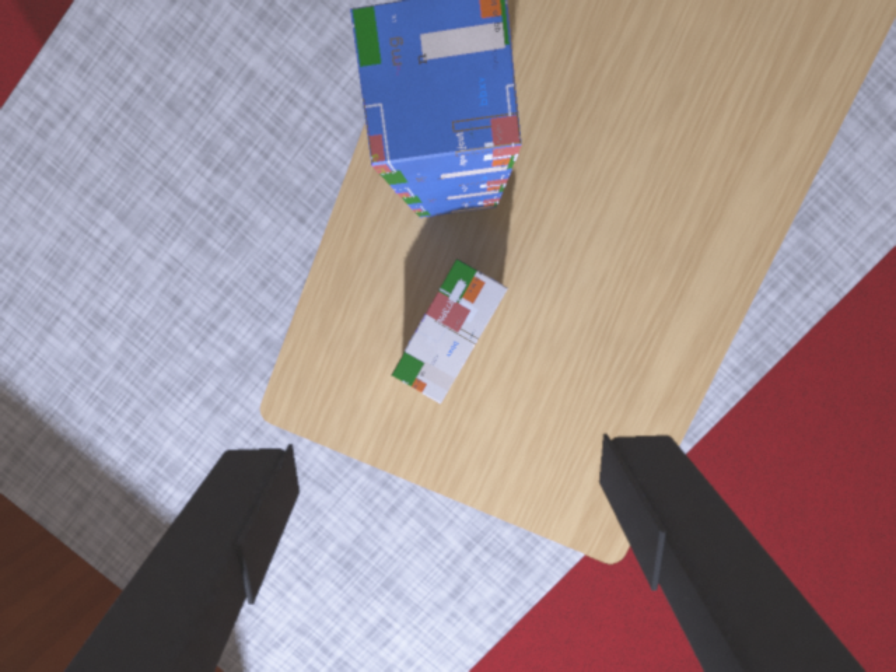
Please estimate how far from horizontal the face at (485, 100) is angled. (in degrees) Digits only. 0
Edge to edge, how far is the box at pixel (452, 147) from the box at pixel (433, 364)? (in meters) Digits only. 0.03
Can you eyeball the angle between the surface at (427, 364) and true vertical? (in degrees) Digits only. 90
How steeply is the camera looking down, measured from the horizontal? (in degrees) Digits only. 82
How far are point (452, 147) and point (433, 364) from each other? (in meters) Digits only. 0.15
